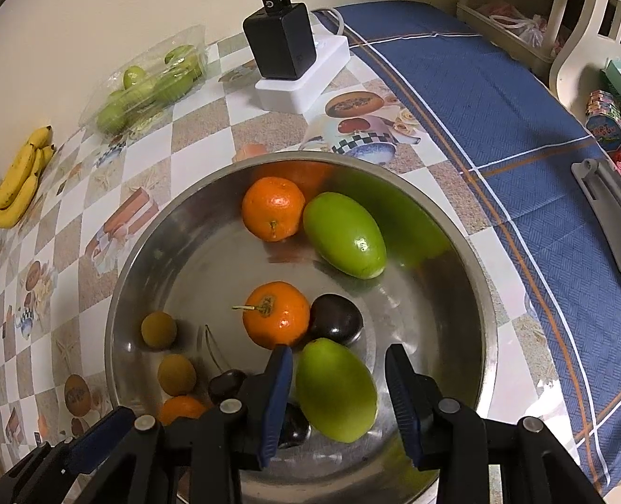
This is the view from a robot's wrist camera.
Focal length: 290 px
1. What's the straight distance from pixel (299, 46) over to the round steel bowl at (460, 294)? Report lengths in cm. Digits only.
22.0
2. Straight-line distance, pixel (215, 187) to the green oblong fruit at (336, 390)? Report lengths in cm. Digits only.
14.6
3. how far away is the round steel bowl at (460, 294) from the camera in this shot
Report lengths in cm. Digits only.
13.3
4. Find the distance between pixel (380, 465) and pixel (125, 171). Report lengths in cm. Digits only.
34.8
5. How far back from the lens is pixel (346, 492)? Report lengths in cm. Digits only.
11.7
